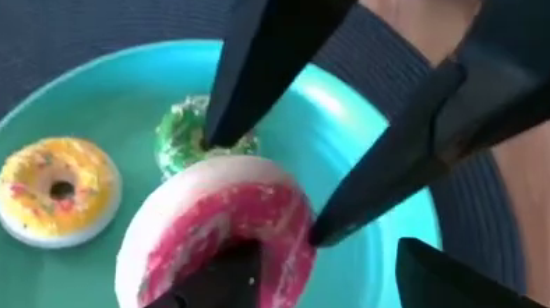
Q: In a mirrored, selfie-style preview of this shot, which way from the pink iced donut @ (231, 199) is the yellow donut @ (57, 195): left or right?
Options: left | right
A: right
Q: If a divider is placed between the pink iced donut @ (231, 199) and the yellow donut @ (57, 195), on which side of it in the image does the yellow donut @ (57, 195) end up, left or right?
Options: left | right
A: left
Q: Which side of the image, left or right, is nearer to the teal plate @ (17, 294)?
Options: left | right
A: left
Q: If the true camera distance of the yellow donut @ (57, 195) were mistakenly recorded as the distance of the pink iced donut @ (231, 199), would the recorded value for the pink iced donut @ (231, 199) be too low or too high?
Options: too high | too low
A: too high
